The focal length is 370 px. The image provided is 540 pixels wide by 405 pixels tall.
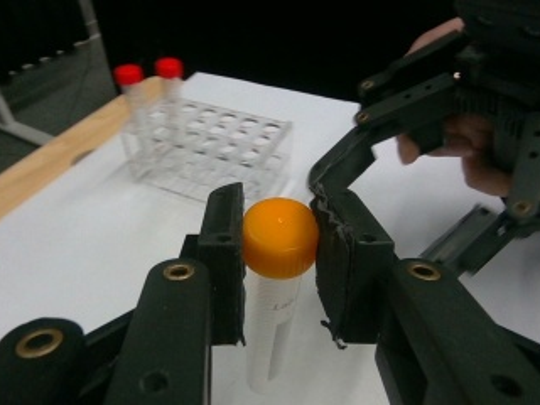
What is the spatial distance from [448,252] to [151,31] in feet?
4.821

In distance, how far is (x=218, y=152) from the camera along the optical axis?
333 mm

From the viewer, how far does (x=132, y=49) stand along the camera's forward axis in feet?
4.553

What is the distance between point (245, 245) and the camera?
0.312ft

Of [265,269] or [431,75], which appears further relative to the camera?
[431,75]

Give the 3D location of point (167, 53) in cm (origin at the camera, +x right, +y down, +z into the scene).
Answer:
(-40.4, -58.9, 141.8)

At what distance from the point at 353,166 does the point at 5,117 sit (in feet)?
5.962

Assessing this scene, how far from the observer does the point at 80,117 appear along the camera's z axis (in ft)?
5.513

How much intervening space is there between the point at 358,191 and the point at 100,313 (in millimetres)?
276

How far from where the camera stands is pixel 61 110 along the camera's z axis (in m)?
1.724

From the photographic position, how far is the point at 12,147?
1.483 m

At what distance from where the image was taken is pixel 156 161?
374mm

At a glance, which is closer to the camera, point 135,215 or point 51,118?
point 135,215

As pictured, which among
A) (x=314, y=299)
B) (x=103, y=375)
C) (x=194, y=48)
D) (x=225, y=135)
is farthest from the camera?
(x=194, y=48)

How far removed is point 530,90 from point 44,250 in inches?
14.63

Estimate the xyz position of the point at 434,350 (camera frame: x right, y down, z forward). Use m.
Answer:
(0.024, 0.022, 0.056)

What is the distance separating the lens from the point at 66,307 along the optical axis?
286mm

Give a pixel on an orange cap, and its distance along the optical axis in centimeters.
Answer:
(279, 237), 9.3 centimeters
